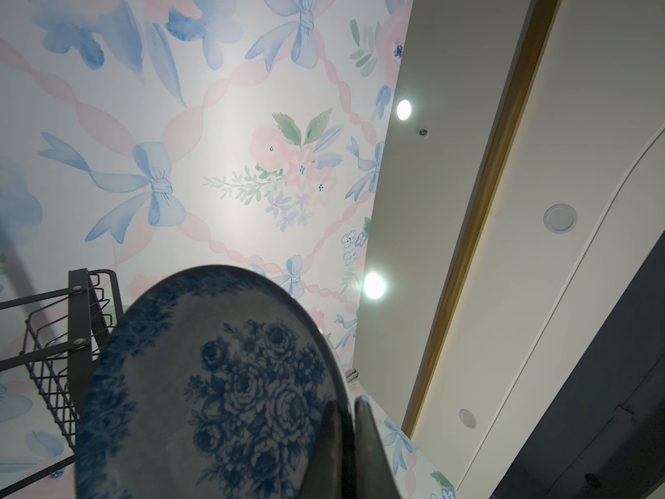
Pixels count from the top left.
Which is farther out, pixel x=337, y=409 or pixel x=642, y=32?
Pixel x=642, y=32.
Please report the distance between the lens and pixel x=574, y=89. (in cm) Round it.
104 cm.
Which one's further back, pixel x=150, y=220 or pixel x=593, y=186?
Pixel x=593, y=186.
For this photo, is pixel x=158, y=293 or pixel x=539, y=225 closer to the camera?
Pixel x=158, y=293.
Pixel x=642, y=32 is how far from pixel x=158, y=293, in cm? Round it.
150 cm.
